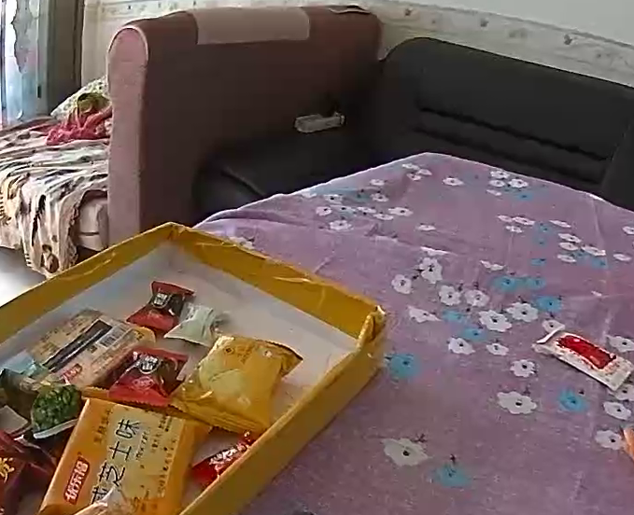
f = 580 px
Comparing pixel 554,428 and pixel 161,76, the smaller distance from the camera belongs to pixel 554,428.
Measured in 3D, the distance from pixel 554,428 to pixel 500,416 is 36 millimeters.
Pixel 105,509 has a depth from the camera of 234 millimeters.
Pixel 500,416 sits 343 millimeters from the camera.
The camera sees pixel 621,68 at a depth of 1516 millimeters.
